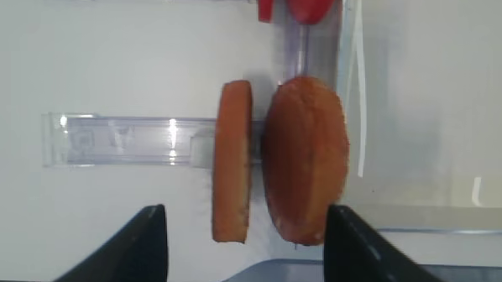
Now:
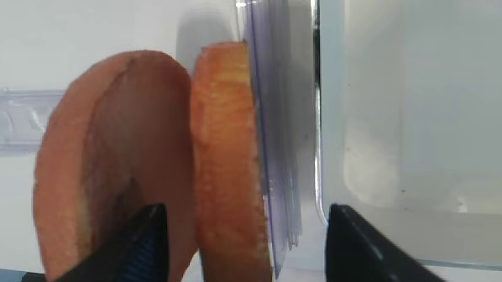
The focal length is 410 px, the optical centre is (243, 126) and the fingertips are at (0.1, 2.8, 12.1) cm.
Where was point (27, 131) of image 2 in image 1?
[104, 147]
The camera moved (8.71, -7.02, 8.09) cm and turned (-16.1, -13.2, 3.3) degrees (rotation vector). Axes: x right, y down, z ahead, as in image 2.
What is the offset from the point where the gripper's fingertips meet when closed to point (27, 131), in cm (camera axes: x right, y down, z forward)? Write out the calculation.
In image 1: (104, 147)
Lens distortion: small
Without the rotation = (104, 147) rotated by (16.1, 13.2, -3.3) degrees = (200, 37)
Disparity in x = 200 − 27 = 173 px
Pixels from centre = 200 − 243 = -43 px
Depth = (focal length × move right − pixels from centre × move ahead) ÷ disparity = (410 × 8.71 − (-43) × 8.09) ÷ 173 = (3571.1 − (-347.87)) ÷ 173 = 3918.97 ÷ 173 = 22.7 cm
Right of the camera ≈ -11.8 cm
Down from the camera ≈ 0.3 cm
Offset = (right, down, depth) − fingertips = (-11.8, 0.3, 22.7) − (0.1, 2.8, 12.1) = (-11.9, -2.5, 10.6) cm
Between the fingers? no
